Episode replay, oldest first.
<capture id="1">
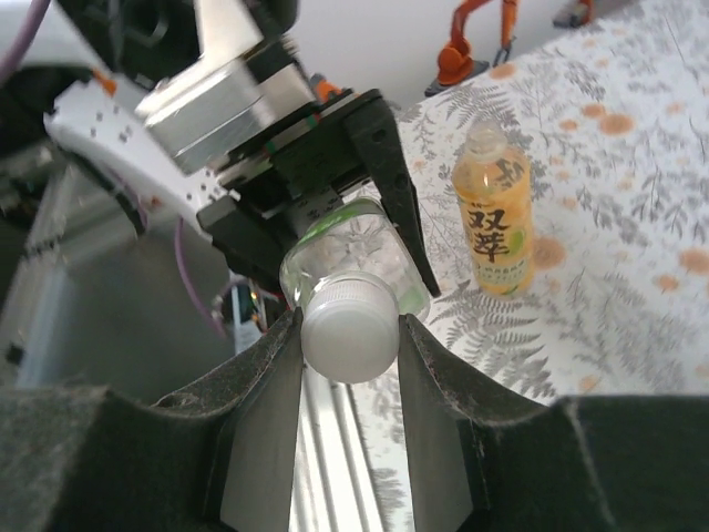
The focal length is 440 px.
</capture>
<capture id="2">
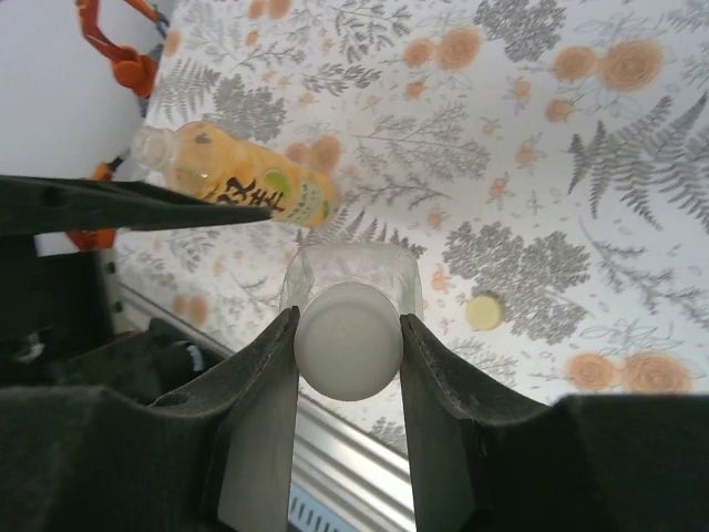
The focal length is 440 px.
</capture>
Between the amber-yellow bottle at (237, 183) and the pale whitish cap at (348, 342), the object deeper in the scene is the amber-yellow bottle.
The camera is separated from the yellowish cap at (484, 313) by 38 cm.
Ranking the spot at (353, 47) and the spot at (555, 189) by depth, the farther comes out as the spot at (353, 47).
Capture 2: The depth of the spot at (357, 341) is 13 cm.
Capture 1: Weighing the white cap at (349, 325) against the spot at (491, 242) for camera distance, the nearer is the white cap at (349, 325).
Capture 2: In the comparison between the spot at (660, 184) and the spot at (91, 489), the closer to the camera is the spot at (91, 489).
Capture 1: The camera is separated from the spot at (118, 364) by 62 cm.
